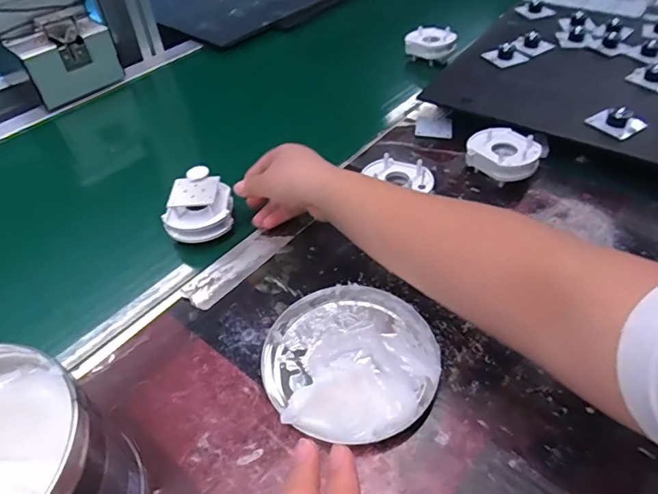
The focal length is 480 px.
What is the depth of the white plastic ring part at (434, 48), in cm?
71.5
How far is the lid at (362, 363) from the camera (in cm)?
35.8
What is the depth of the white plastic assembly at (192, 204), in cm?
47.2
